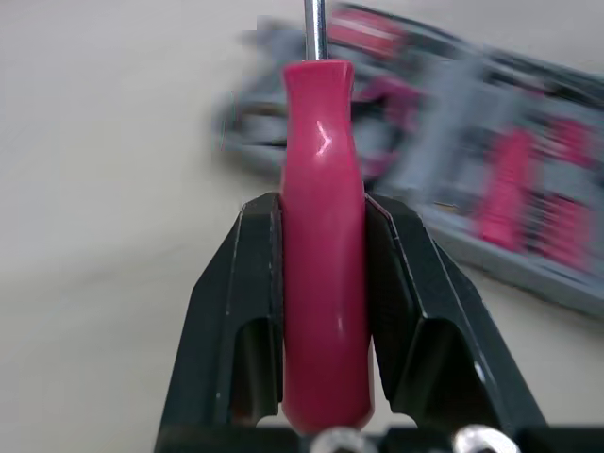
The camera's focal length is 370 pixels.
Operator: How much distance separates the camera from the spot at pixel <312, 390> in centimetres? Format: JSON
Robot: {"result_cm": 7.4}
Operator: How much distance separates the camera from the spot at pixel <343, 195> in centimetres? Format: JSON
Robot: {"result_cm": 8.1}
Operator: What's the z-distance of the spot at pixel <260, 220> from the camera in centimetres? Format: JSON
Robot: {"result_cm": 7.5}
Operator: What's the distance from my viewpoint to the spot at pixel <531, 247> in centimetres? Format: JSON
Robot: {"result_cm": 18.3}
Operator: Is it the case that the spot at pixel <314, 343> is closer to the camera than the spot at pixel <502, 79>? Format: JSON
Robot: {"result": true}
